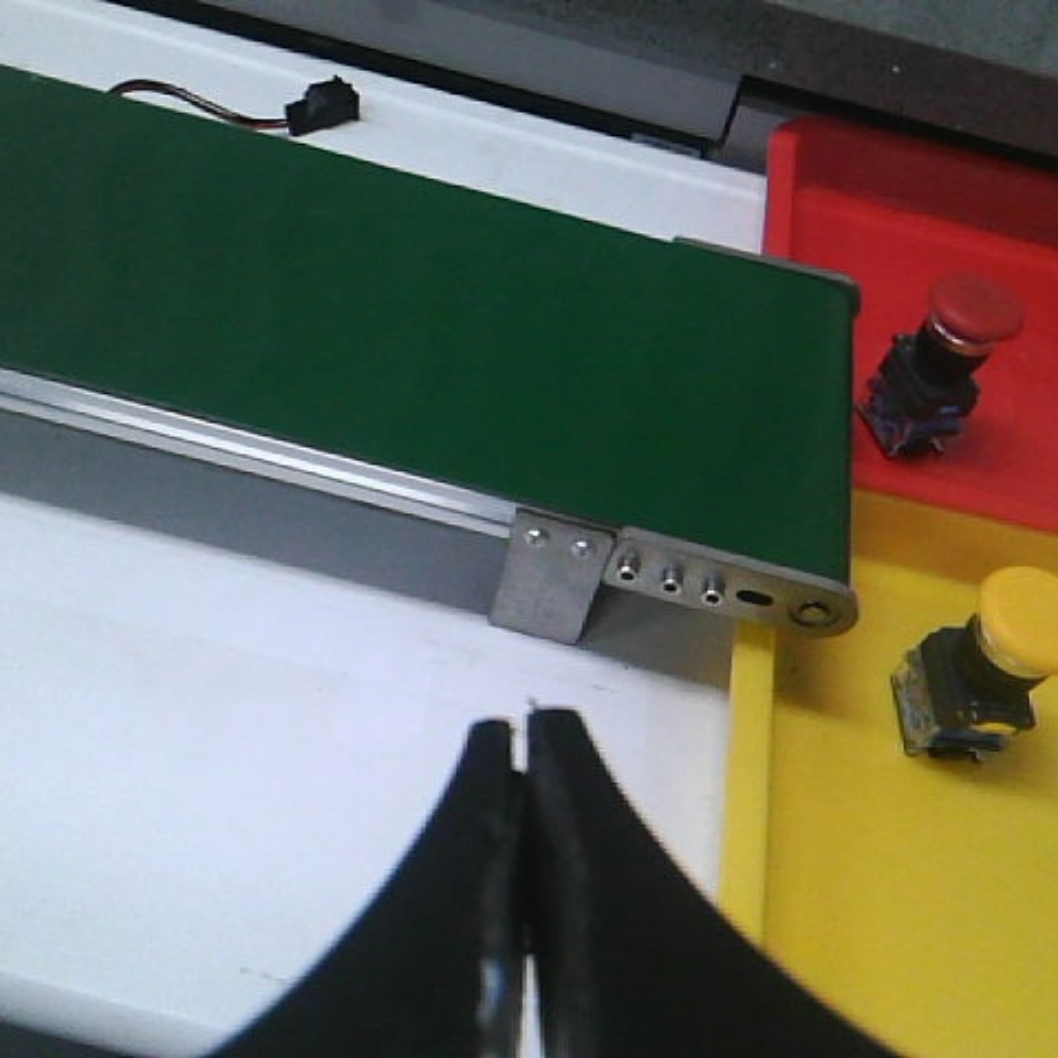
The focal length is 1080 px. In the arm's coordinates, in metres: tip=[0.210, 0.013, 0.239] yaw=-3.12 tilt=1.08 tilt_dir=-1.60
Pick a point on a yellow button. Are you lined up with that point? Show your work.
Yellow button: pixel (1039, 629)
Going straight down, the gripper lands: below the image
Gap right in the image ~ 0.172 m
Gap up in the image ~ 0.134 m
Image right, in the arm's axes = (cos(yaw), sin(yaw)) = (cos(-3.12), sin(-3.12)) = (-1.000, -0.022)
Image up, in the arm's axes = (-sin(yaw), cos(yaw)) = (0.022, -1.000)
Move = gap right * image right + gap up * image up = 0.172 * (-1.000, -0.022) + 0.134 * (0.022, -1.000) = (-0.169, -0.138) m
Goal = tip + move = (0.210, 0.013) + (-0.169, -0.138) = (0.041, -0.125) m
Length of the move = sqrt((-0.169)**2 + (-0.138)**2) = 0.218 m
Lined up (within 0.02 m)? 0.218 >= 0.02, so no
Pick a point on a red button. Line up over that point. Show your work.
Red button: pixel (970, 307)
Going straight down, the gripper lands: below the image
Gap right in the image ~ 0.190 m
Gap up in the image ~ 0.279 m
Image right, in the arm's axes = (cos(yaw), sin(yaw)) = (cos(-3.12), sin(-3.12)) = (-1.000, -0.022)
Image up, in the arm's axes = (-sin(yaw), cos(yaw)) = (0.022, -1.000)
Move = gap right * image right + gap up * image up = 0.190 * (-1.000, -0.022) + 0.279 * (0.022, -1.000) = (-0.184, -0.283) m
Goal = tip + move = (0.210, 0.013) + (-0.184, -0.283) = (0.026, -0.270) m
Length of the move = sqrt((-0.184)**2 + (-0.283)**2) = 0.338 m
Lined up before moving (within 0.02 m)? 0.338 >= 0.02, so no
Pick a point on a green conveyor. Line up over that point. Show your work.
Green conveyor: pixel (89, 258)
Going straight down, the gripper lands: below the image
Gap right in the image ~ -0.138 m
Gap up in the image ~ 0.267 m
Image right, in the arm's axes = (cos(yaw), sin(yaw)) = (cos(-3.12), sin(-3.12)) = (-1.000, -0.022)
Image up, in the arm's axes = (-sin(yaw), cos(yaw)) = (0.022, -1.000)
Move = gap right * image right + gap up * image up = -0.138 * (-1.000, -0.022) + 0.267 * (0.022, -1.000) = (0.144, -0.264) m
Goal = tip + move = (0.210, 0.013) + (0.144, -0.264) = (0.354, -0.251) m
Length of the move = sqrt(0.144**2 + (-0.264)**2) = 0.301 m
Lined up before moving (within 0.02 m)? 0.301 >= 0.02, so no
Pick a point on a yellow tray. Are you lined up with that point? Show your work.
Yellow tray: pixel (1023, 904)
Going straight down, the gripper lands: below the image
Gap right in the image ~ 0.181 m
Gap up in the image ~ 0.079 m
Image right, in the arm's axes = (cos(yaw), sin(yaw)) = (cos(-3.12), sin(-3.12)) = (-1.000, -0.022)
Image up, in the arm's axes = (-sin(yaw), cos(yaw)) = (0.022, -1.000)
Move = gap right * image right + gap up * image up = 0.181 * (-1.000, -0.022) + 0.079 * (0.022, -1.000) = (-0.179, -0.083) m
Goal = tip + move = (0.210, 0.013) + (-0.179, -0.083) = (0.031, -0.070) m
Length of the move = sqrt((-0.179)**2 + (-0.083)**2) = 0.197 m
Lined up (within 0.02 m)? 0.197 >= 0.02, so no
